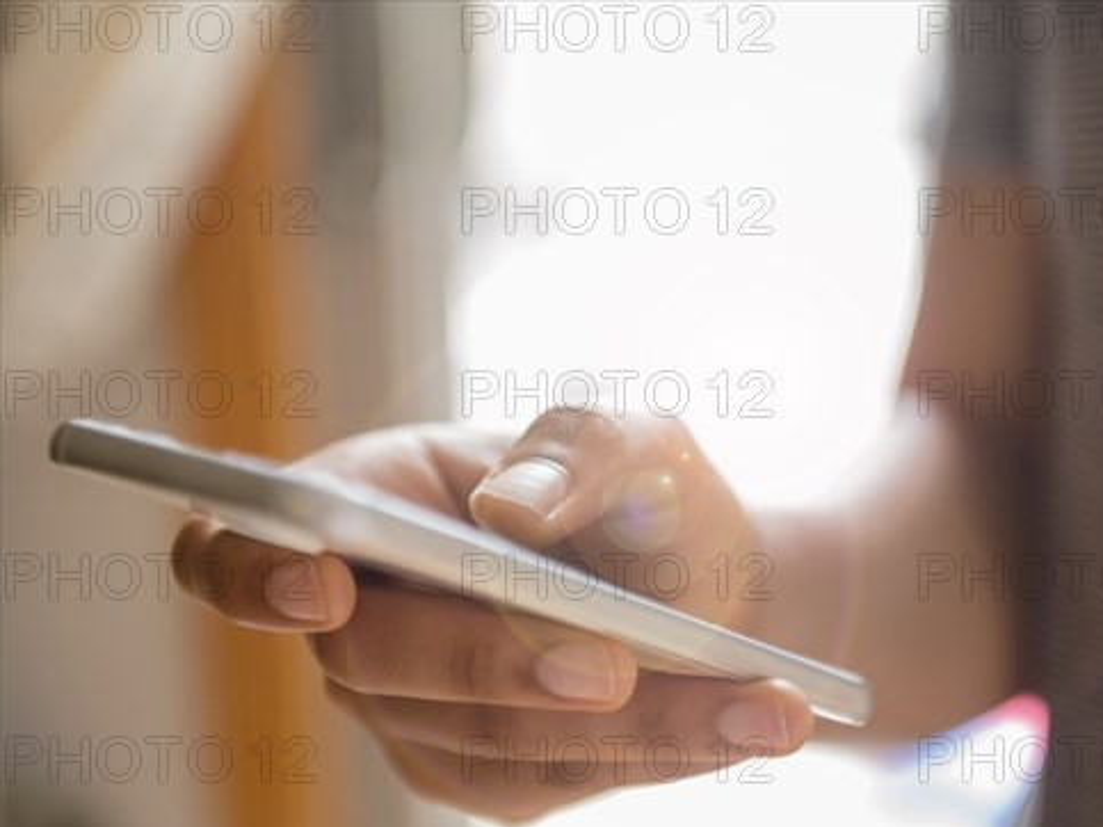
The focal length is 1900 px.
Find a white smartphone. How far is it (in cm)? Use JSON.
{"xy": [435, 556], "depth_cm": 30.9}
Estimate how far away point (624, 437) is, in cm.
37.8
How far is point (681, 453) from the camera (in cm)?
39.3
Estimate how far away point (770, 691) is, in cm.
34.4
